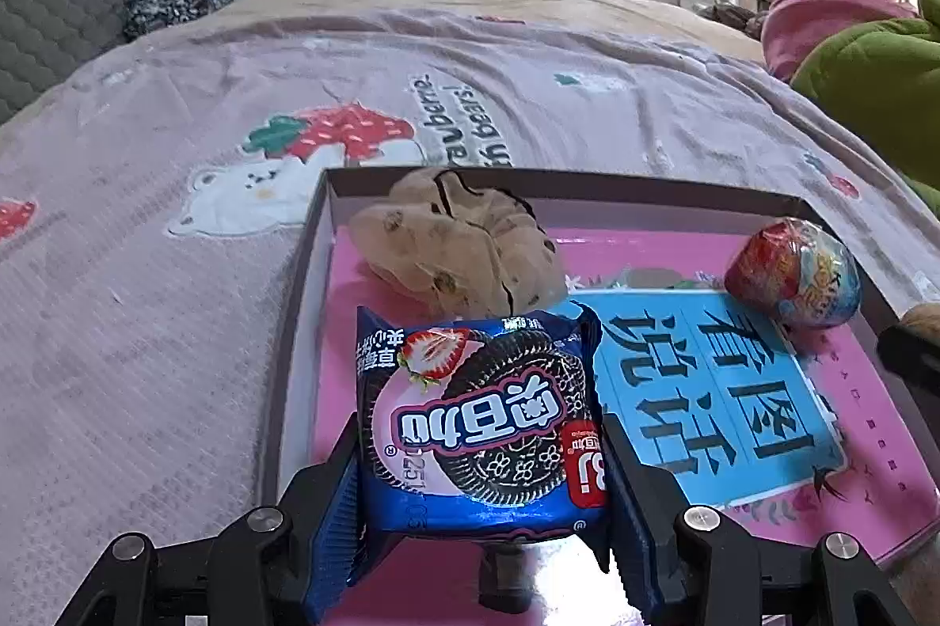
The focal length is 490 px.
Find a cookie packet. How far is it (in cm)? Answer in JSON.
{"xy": [481, 442], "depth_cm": 9.8}
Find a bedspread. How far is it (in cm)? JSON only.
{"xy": [71, 321], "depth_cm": 17.4}
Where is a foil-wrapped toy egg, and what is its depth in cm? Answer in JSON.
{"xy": [793, 271], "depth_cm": 20.5}
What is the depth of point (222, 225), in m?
0.24
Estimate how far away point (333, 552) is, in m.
0.08
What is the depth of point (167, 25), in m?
0.69
